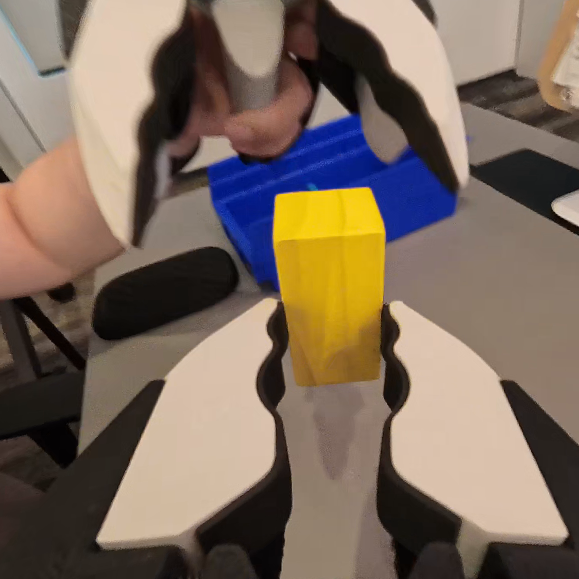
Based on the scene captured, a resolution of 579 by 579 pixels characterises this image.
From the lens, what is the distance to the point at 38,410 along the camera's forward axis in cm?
62.5

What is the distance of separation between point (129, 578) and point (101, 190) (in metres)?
0.10

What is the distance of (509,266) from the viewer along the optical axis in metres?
0.45

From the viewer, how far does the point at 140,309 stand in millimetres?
531

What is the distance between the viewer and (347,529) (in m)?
0.28

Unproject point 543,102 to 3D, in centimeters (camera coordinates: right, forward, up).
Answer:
(172.5, 270.8, 122.6)

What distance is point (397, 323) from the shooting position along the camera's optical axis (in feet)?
0.36

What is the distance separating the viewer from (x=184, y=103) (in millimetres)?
176

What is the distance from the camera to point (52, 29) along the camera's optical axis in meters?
2.54

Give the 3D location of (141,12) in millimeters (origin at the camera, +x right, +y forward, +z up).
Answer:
(-42, 140, 81)

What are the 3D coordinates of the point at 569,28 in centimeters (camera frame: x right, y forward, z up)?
(29.9, 43.1, 27.1)

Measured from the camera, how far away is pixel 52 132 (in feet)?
8.82

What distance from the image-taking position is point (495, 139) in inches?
27.58
